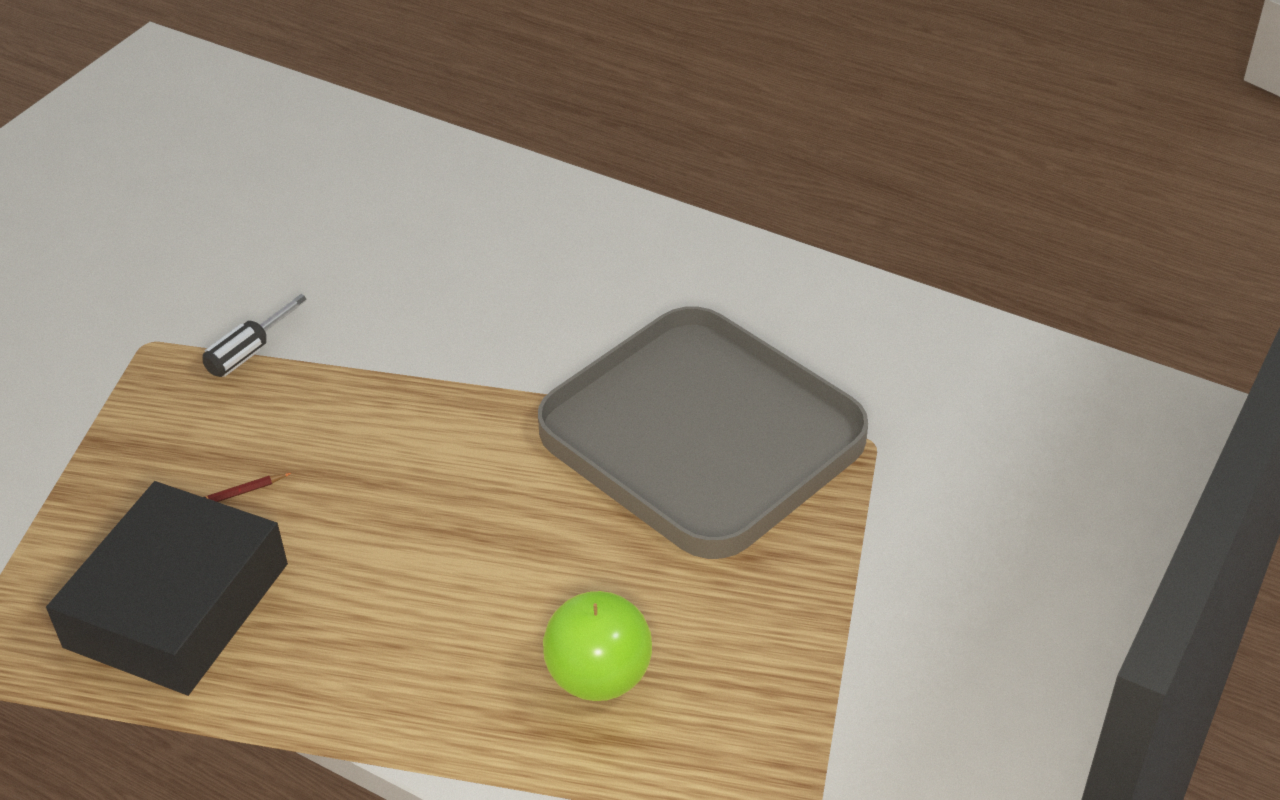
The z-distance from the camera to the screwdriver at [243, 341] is 143 centimetres.
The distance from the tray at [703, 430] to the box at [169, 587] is 43 centimetres.
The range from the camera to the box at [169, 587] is 121 centimetres.
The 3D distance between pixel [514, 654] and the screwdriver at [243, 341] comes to 39 centimetres.
